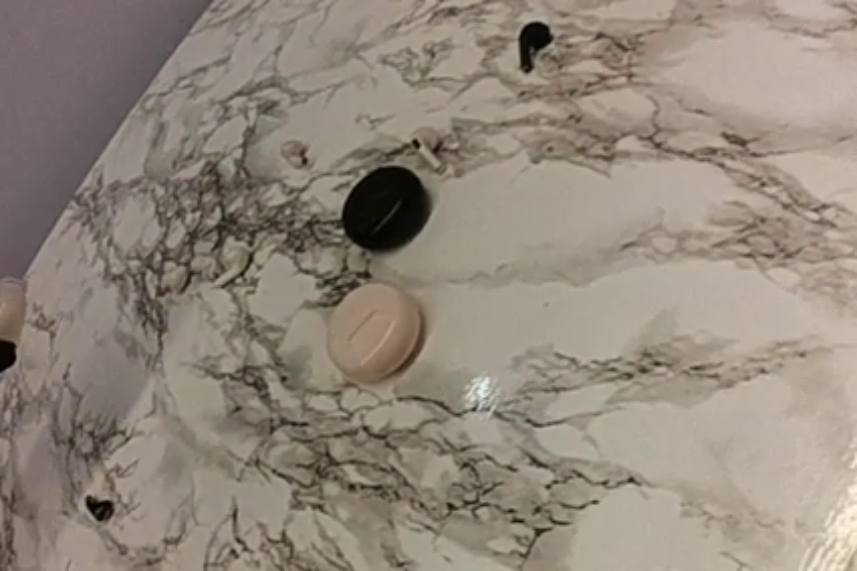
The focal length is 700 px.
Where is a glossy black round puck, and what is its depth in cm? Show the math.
Pixel: (388, 206)
Opposite edges: (386, 168), (386, 249)
Size in the image = 249 - 168 = 81 px
Real size: about 4.5 cm
Distance from the camera = focal length * real size / size in the image = 700 * 4.5 / 81 = 38.9 cm
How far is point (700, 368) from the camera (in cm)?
23.4
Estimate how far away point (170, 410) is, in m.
0.42
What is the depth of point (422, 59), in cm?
44.4
